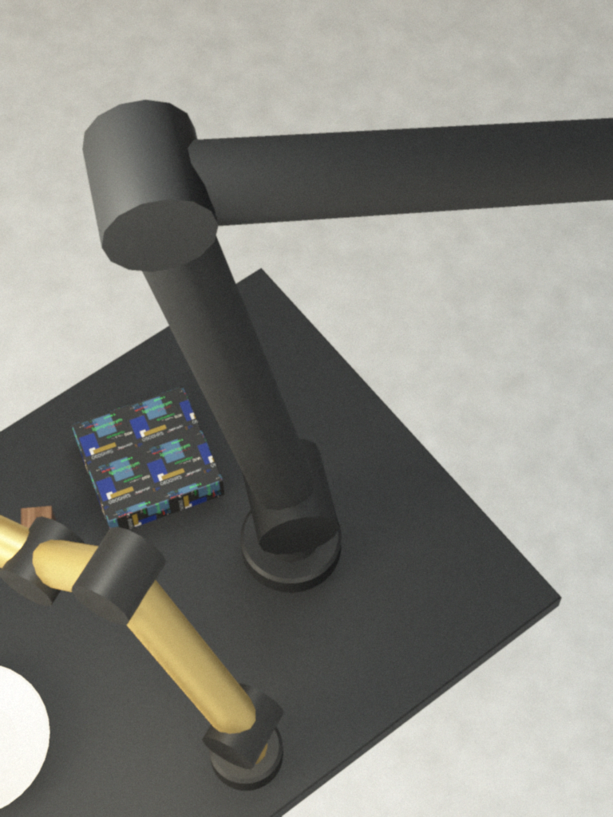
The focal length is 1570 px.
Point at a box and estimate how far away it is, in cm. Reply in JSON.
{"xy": [148, 459], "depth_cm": 183.5}
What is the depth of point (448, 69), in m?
3.264
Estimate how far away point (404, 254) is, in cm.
303.2
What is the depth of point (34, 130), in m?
3.189
